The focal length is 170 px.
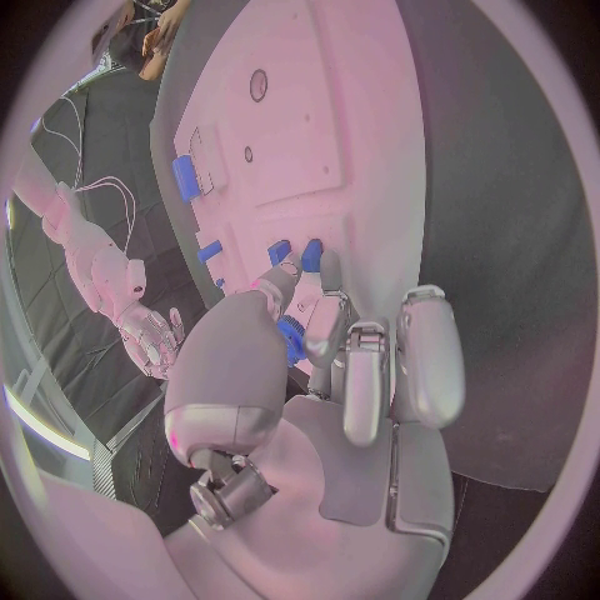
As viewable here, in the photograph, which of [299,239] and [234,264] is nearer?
[299,239]

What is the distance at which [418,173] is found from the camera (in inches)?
2.76

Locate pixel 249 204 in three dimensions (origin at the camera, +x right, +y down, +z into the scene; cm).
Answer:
(-5.9, -8.6, 16.9)

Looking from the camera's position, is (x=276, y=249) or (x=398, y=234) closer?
(x=398, y=234)

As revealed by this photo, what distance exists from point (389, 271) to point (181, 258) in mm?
1245

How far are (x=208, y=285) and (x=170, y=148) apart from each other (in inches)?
13.06

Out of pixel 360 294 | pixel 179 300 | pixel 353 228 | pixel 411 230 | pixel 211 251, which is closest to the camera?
pixel 411 230

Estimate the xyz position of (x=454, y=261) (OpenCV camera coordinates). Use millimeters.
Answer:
(96, -20, 81)

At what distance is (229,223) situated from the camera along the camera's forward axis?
218mm

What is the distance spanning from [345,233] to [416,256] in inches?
1.96

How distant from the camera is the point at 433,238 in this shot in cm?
8.5

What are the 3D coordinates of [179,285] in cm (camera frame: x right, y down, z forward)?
(-86.6, -9.3, 100.1)

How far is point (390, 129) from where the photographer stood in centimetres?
6.7

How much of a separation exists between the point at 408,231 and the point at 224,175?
0.200m

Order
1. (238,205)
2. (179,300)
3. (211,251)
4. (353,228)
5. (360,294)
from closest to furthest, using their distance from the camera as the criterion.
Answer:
(353,228)
(360,294)
(238,205)
(211,251)
(179,300)

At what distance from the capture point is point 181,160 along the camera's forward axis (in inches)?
7.64

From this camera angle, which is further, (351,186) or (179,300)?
(179,300)

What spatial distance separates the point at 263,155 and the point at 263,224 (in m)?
0.059

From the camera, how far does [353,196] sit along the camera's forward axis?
3.98 inches

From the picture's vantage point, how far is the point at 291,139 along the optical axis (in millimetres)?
100

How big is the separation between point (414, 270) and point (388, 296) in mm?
27

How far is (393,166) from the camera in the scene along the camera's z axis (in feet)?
0.253

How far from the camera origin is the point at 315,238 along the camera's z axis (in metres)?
0.129
